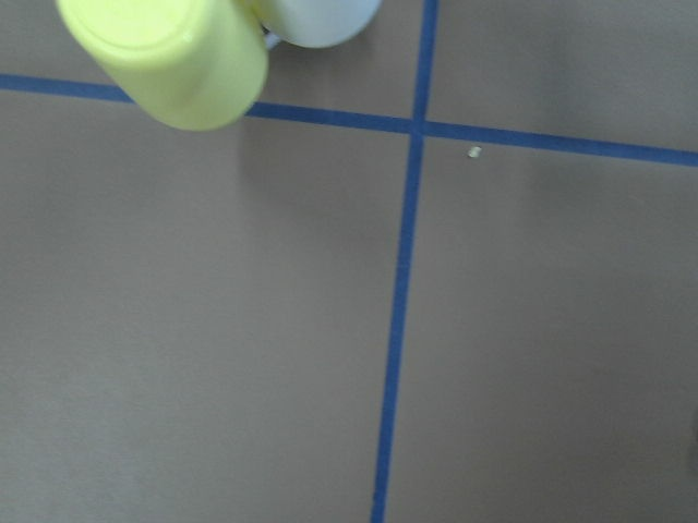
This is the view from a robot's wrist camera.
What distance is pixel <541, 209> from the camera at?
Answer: 0.339 m
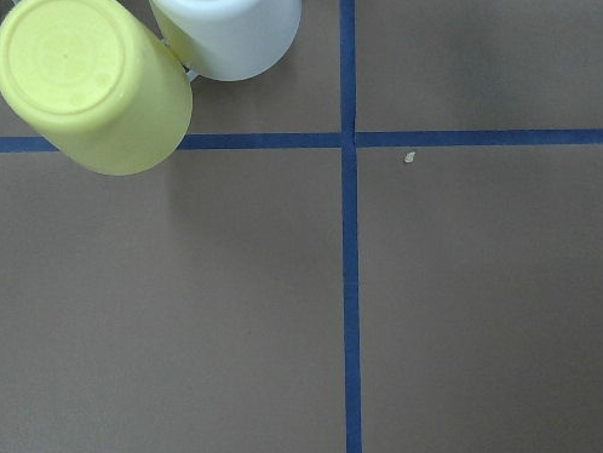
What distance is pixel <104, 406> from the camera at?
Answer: 0.357 m
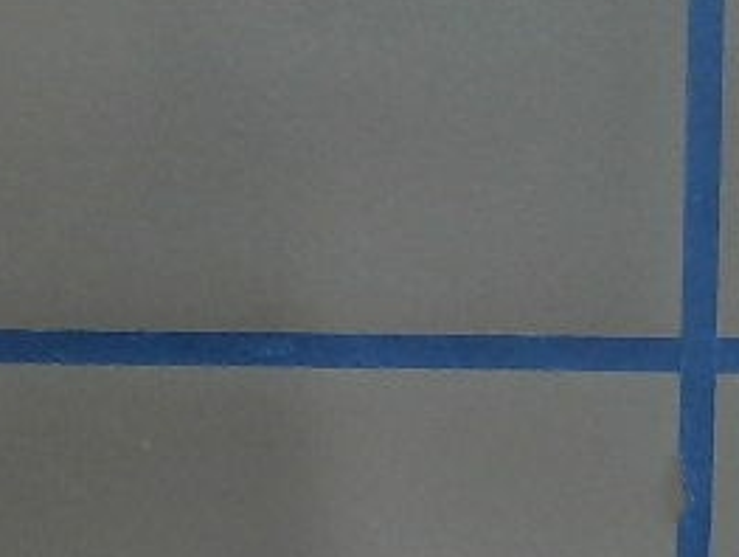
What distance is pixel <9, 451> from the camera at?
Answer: 0.382 m
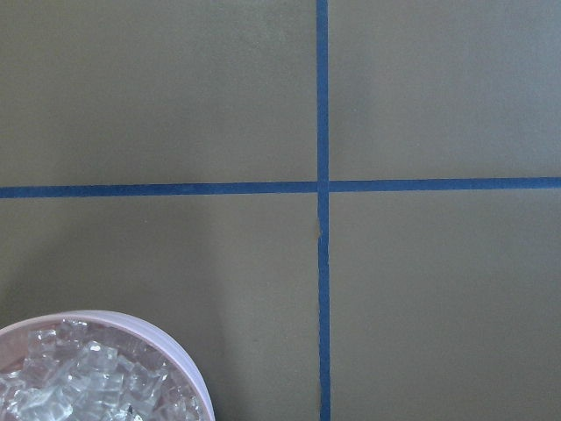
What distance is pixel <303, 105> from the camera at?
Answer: 0.363 m
